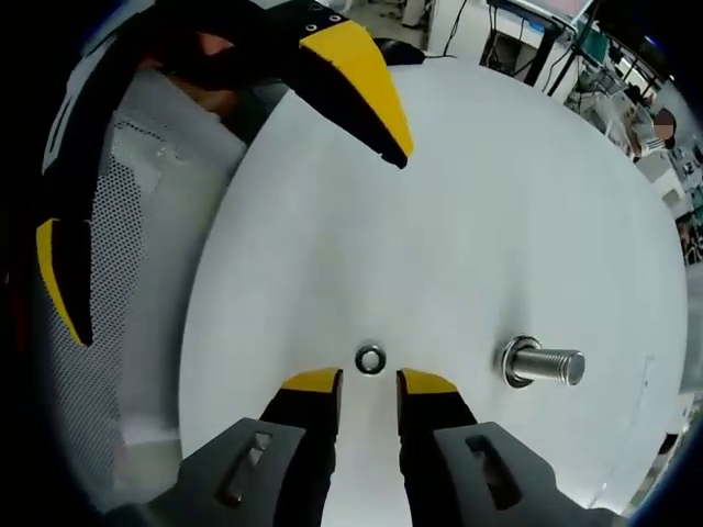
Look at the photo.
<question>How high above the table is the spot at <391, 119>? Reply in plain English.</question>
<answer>Relative to the table, the height of the spot at <391, 119> is 10.7 centimeters.</answer>
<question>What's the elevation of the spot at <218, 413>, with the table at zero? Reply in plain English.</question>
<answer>Relative to the table, the height of the spot at <218, 413> is 0.0 centimeters.</answer>
